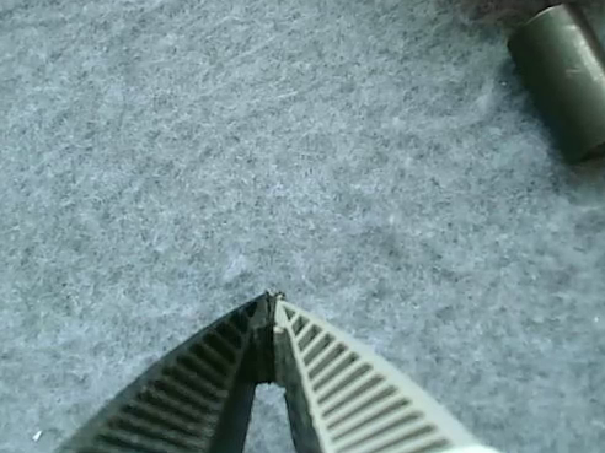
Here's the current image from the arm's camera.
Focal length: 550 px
* **estimated 3D distance, the sleeve at (577, 81) to point (58, 81):** 151 mm
* **closer: the sleeve at (577, 81) or point (352, 395):** point (352, 395)
* **farther from viewpoint point (524, 432) vs point (58, 81):** point (58, 81)
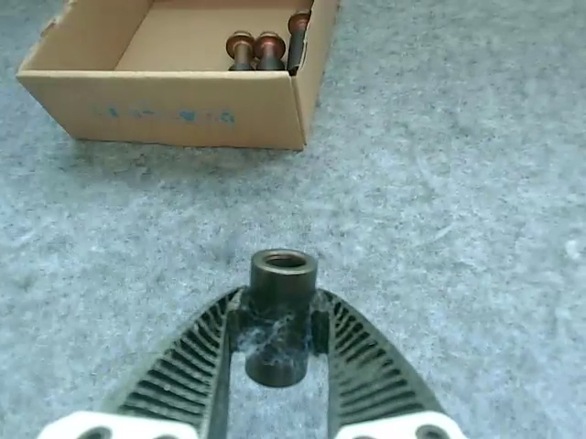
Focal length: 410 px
* **estimated 3D distance, the dark sleeve at (284, 270) to point (521, 266):** 125 mm
* **closer: the dark sleeve at (284, 270) or point (521, 266):** the dark sleeve at (284, 270)
* **farther from viewpoint point (352, 101) vs point (572, 352):** point (352, 101)
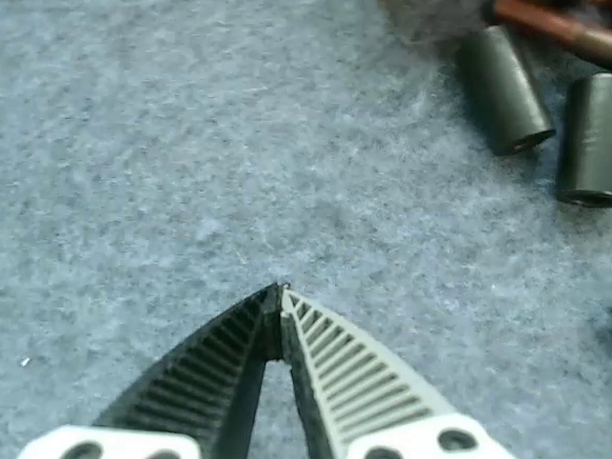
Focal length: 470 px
* **estimated 3D distance, the bolt at (563, 30) to point (192, 330):** 145 mm
* **closer: point (379, 238) or point (84, 457):** point (84, 457)
* **farther from viewpoint point (299, 203) vs point (176, 433):** point (299, 203)
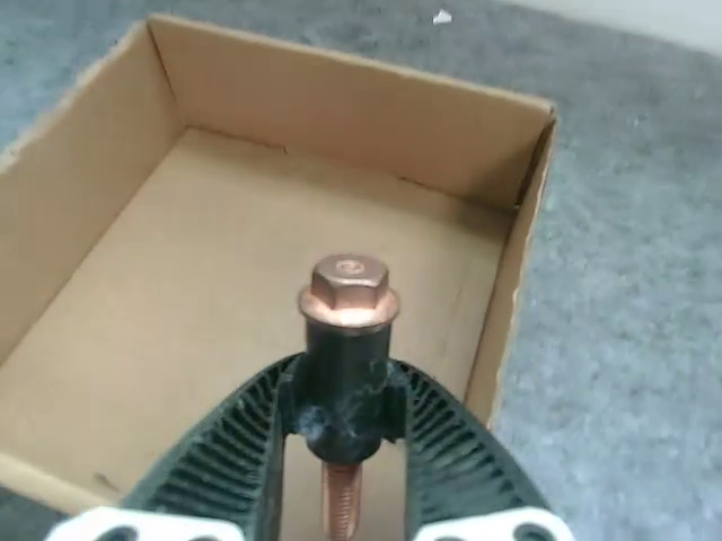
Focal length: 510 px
* **estimated 3D distance, point (169, 21) to the open cardboard box at (339, 108):** 67 mm
* **closer: the open cardboard box at (339, 108) or point (654, 49):** the open cardboard box at (339, 108)
* **farther from viewpoint point (169, 21) vs point (432, 471):** point (169, 21)
